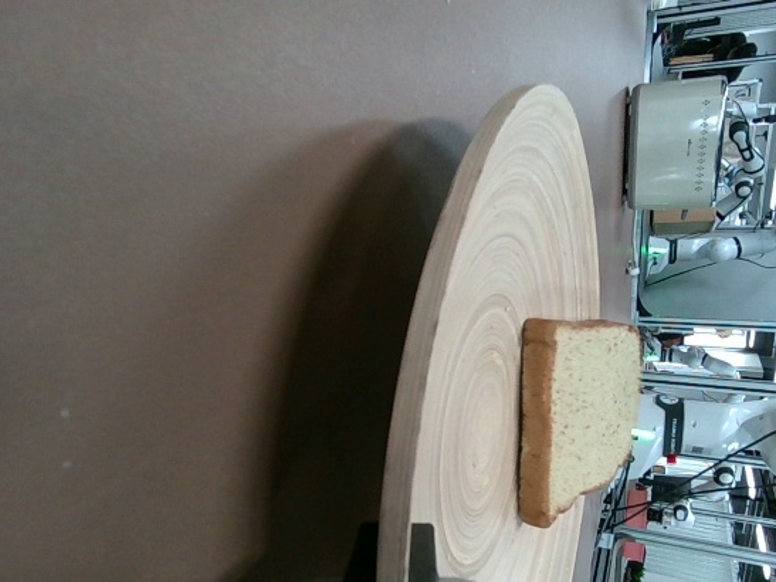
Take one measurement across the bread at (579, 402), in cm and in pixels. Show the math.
True size ≈ 10.6 cm
Opposite edges: (576, 498), (582, 321)
Size in pixels = sqrt((582 - 576)^2 + (498 - 321)^2) = 177 px
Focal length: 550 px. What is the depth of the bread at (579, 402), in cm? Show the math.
Depth = focal length * true size / size in pixels = 550 * 10.6 / 177 = 32.9 cm
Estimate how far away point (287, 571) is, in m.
0.146
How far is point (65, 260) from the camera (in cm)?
8.5
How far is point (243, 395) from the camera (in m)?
0.125
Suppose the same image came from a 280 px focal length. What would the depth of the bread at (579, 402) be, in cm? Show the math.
Depth = focal length * true size / size in pixels = 280 * 10.6 / 177 = 16.8 cm
